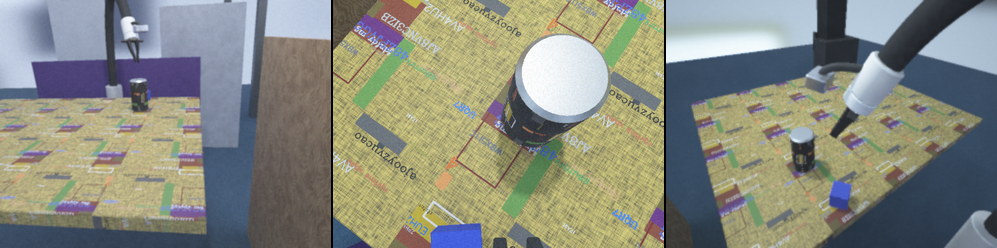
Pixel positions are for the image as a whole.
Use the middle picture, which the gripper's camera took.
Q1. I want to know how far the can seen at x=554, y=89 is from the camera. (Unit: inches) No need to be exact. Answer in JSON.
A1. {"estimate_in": 7}

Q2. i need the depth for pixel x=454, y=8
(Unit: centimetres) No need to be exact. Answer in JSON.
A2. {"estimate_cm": 33}

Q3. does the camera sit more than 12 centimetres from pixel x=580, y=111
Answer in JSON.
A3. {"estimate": true}

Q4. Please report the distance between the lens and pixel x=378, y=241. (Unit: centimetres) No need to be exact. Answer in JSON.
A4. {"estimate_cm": 26}

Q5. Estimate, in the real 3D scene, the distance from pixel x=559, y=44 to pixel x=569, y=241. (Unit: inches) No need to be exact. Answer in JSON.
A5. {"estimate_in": 8}

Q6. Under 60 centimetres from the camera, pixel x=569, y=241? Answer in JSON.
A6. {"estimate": true}

